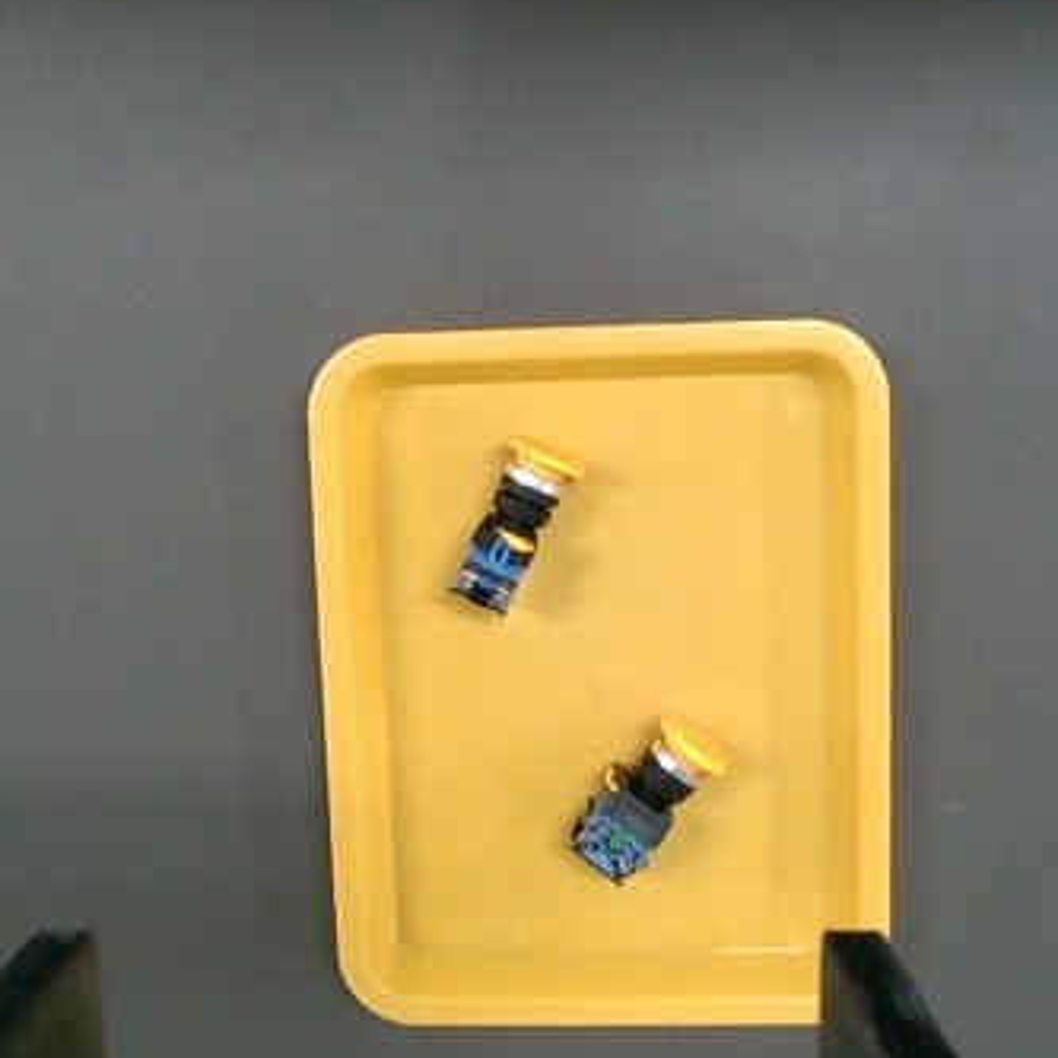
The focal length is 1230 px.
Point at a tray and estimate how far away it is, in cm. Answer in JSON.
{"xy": [710, 576], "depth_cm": 59.4}
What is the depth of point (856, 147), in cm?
57.0
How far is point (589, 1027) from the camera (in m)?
0.626
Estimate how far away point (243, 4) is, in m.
0.584
